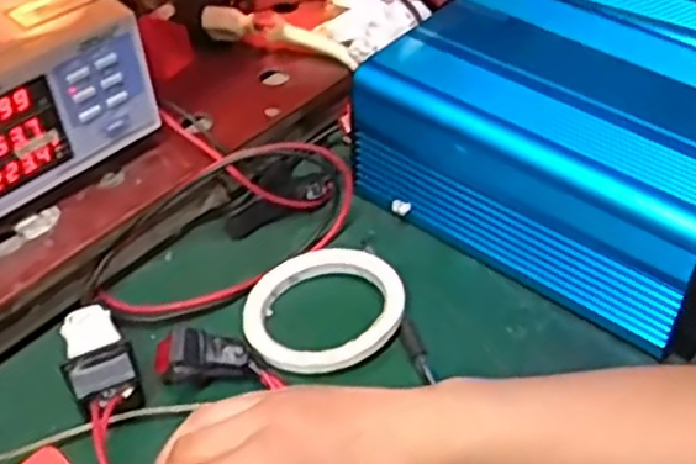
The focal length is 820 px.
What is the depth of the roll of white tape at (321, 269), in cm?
53.2
